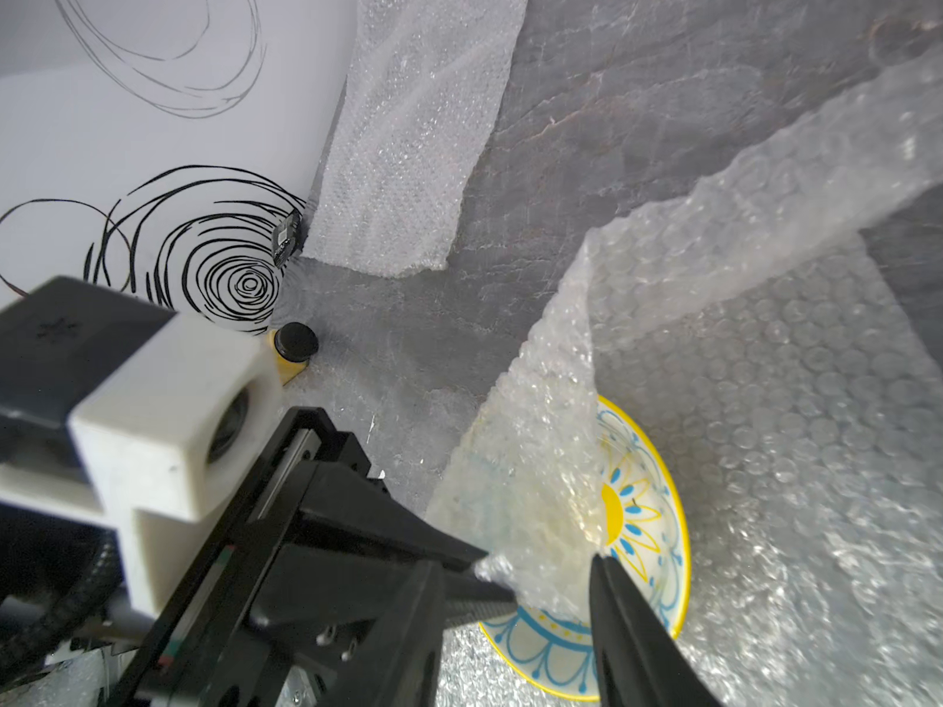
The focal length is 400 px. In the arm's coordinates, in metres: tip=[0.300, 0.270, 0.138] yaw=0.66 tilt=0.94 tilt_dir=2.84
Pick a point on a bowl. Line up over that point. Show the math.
Bowl: pixel (544, 644)
Where the gripper would land: (657, 529)
Error right in the picture ≈ -0.052 m
Error up in the picture ≈ -0.049 m
Picture right, in the arm's axes = (cos(yaw), sin(yaw)) = (cos(0.66), sin(0.66)) = (0.790, 0.613)
Picture up, in the arm's axes = (-sin(yaw), cos(yaw)) = (-0.613, 0.790)
Move = error right × picture right + error up × picture up = -0.052 × (0.790, 0.613) + (-0.049) × (-0.613, 0.790) = (-0.011, -0.071) m
New position = tip + move = (0.300, 0.270) + (-0.011, -0.071) = (0.289, 0.199) m
Distance to move = √((-0.011)² + (-0.071)²) = 0.072 m
Lined up to begin with (within 0.02 m)? 0.072 ≥ 0.02, so no
